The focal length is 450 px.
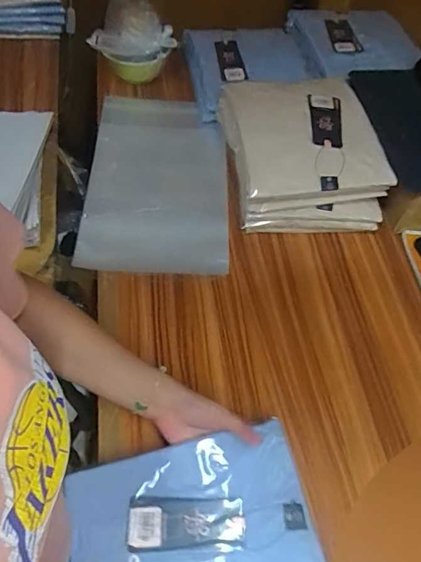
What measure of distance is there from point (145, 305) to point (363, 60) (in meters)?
0.626

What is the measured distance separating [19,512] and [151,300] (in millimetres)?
413

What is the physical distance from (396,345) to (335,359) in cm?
9.1

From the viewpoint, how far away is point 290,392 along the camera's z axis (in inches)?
23.19

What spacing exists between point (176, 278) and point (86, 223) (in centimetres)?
17.5

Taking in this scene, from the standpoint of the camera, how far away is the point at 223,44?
88.5 centimetres

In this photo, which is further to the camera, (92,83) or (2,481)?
(92,83)

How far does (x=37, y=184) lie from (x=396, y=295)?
578mm

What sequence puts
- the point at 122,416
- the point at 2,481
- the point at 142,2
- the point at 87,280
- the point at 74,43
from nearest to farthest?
the point at 2,481 → the point at 122,416 → the point at 87,280 → the point at 142,2 → the point at 74,43

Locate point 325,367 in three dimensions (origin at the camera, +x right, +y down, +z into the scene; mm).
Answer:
(155, 116, 607)

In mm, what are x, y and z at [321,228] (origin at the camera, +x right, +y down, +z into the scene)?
(176, -83, 708)

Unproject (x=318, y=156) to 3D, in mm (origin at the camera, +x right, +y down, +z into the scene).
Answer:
(156, -180, 645)

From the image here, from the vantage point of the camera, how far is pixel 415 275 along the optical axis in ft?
2.206

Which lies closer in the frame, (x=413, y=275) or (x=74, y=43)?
(x=413, y=275)

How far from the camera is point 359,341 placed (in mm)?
625

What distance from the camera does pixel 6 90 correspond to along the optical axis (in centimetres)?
95.1

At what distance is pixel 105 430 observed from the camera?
526 millimetres

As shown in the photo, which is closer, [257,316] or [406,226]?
[257,316]

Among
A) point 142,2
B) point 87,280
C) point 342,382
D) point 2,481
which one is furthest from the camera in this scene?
point 142,2

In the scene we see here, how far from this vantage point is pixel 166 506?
1.550 ft

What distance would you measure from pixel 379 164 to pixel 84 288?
466 mm

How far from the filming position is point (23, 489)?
240 millimetres

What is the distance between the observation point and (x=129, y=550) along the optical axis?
1.475 feet
